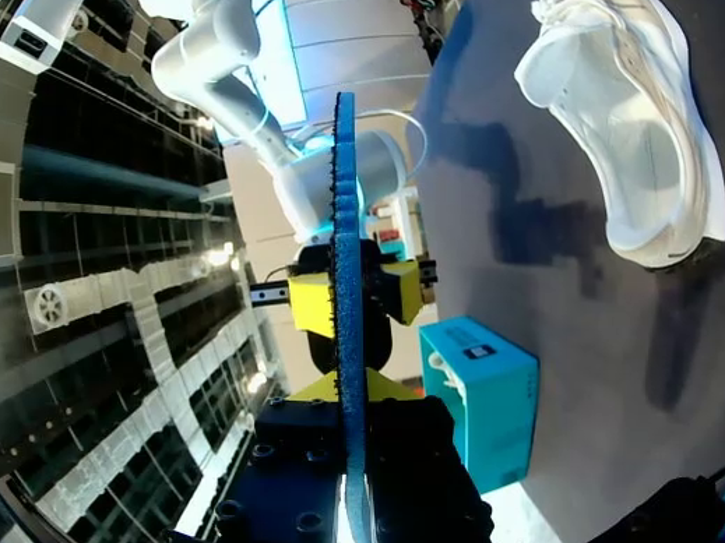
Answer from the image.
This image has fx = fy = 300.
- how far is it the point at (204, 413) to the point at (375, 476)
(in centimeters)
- roughly 586.5 centimeters
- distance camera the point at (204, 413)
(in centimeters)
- About 444.4 centimeters from the camera.
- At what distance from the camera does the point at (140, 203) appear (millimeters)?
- The camera is 3664 millimeters from the point at (140, 203).
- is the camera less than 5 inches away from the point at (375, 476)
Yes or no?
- Yes.
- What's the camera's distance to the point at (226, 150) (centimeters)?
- About 198.5 centimeters.
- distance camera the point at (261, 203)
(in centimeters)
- The point at (261, 203) sits about 216.6 centimeters away.
